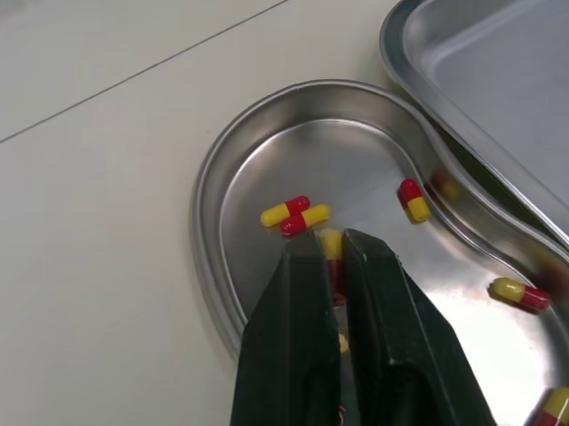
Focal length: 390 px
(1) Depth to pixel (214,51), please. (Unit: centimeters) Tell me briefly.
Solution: Pixel (214,51) sits 23.2 cm from the camera.
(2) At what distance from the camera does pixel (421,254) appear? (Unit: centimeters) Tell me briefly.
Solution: Measured from the camera, pixel (421,254) is 15.8 cm away.
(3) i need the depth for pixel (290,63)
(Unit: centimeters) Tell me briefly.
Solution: From the viewpoint of this photo, pixel (290,63) is 21.9 cm away.
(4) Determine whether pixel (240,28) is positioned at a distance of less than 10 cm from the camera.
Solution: no
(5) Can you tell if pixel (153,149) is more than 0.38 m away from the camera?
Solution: no
